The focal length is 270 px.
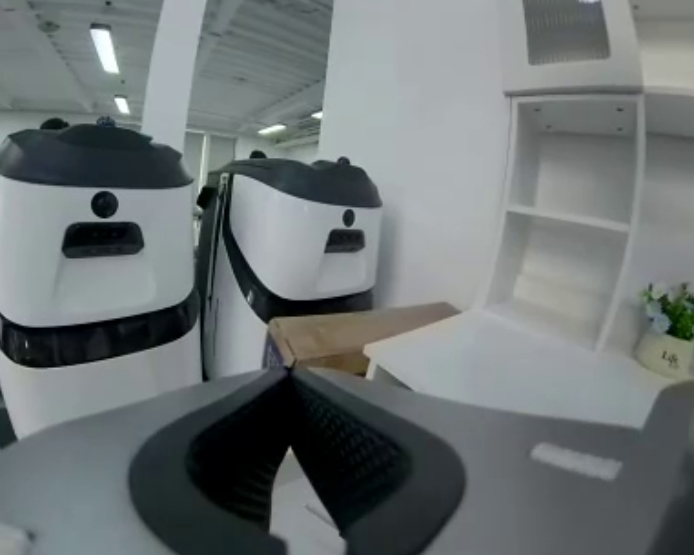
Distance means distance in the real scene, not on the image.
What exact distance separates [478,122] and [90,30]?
108.51 inches

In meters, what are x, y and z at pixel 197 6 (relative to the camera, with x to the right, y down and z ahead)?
(-0.628, -1.256, 0.777)

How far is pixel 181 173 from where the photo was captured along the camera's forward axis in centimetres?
53.7

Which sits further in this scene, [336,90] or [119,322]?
[336,90]

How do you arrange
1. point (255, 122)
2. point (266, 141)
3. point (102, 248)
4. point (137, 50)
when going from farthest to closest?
1. point (266, 141)
2. point (255, 122)
3. point (137, 50)
4. point (102, 248)

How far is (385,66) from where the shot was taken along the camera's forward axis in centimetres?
103.3

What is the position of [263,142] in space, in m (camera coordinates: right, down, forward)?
(-1.669, -2.804, 5.070)

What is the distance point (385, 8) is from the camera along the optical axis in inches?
37.60

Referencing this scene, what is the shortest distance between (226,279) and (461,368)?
0.663 meters

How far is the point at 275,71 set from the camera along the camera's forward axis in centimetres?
274.2

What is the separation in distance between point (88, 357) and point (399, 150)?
1.206 meters

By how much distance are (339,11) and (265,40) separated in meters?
1.412

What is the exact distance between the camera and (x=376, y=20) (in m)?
1.013

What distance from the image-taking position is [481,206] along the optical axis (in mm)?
834

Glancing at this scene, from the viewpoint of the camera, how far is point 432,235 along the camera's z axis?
98.2 cm

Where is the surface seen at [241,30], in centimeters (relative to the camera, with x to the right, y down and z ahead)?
(-88.3, -231.4, 182.1)

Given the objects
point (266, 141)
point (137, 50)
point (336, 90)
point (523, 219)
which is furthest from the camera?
point (266, 141)

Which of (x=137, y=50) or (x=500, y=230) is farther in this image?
(x=137, y=50)

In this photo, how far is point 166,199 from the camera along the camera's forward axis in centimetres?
49.5

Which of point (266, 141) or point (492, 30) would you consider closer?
point (492, 30)

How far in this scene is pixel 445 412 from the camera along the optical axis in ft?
0.272

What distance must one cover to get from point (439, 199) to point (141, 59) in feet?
11.771

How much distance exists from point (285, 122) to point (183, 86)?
4.015 m
